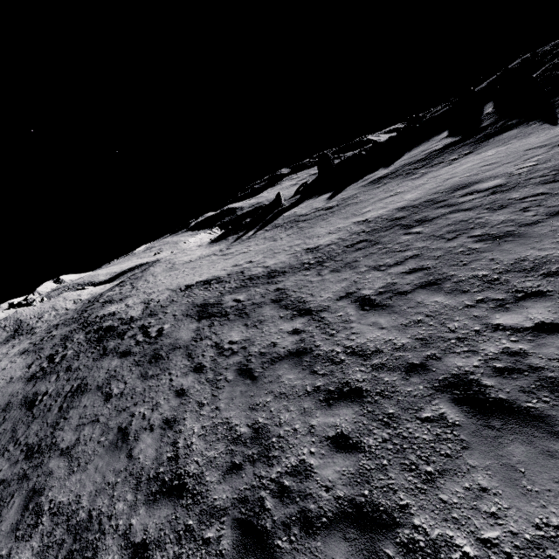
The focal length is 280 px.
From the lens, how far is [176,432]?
7.28 meters

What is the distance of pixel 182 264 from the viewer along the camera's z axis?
3080 cm

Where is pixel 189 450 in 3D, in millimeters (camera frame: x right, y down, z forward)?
(-2124, 4012, 6566)

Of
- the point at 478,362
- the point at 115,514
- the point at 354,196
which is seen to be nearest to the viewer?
the point at 478,362

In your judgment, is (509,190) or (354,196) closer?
(509,190)

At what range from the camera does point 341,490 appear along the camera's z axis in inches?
168

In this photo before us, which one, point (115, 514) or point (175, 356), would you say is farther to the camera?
point (175, 356)

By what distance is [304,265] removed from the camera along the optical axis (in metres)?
14.3

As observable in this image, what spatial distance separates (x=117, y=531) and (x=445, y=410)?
6691mm

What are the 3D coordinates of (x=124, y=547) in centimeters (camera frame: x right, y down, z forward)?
(-290, 501, 523)

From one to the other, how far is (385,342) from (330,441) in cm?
256

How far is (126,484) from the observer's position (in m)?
6.55

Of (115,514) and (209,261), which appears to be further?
(209,261)

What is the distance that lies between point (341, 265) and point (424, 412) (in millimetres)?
7813

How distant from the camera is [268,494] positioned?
4777mm

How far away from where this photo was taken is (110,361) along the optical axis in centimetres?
1359

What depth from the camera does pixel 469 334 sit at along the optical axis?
5598 mm

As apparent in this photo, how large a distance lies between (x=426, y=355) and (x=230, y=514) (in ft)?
15.2

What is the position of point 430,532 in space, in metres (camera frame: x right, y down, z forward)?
(1.82, 3.06, 3.38)

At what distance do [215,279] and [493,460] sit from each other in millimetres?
17588

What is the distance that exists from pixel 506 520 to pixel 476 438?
979 mm

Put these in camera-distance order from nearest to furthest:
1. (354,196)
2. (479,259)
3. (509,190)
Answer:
(479,259) → (509,190) → (354,196)

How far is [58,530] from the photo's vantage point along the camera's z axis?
6.32 meters
